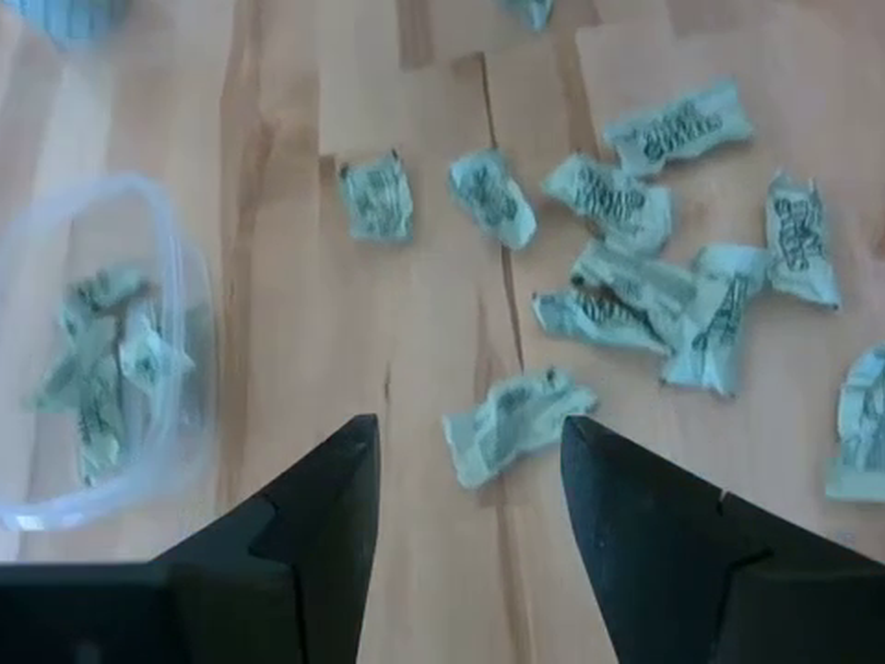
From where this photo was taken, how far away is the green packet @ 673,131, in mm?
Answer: The camera is 245 mm from the green packet @ 673,131.
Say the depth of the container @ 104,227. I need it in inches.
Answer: Approximately 12.4 in.
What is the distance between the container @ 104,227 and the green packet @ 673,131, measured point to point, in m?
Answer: About 0.283 m, straight-line.
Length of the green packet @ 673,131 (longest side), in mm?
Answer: I'd say 54 mm.
